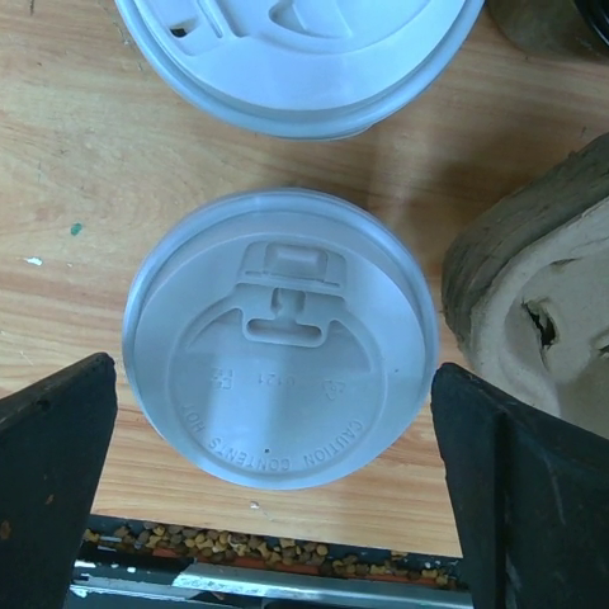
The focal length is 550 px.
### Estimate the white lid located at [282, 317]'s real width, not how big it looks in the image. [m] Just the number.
0.083

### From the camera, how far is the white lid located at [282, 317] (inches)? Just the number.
5.6

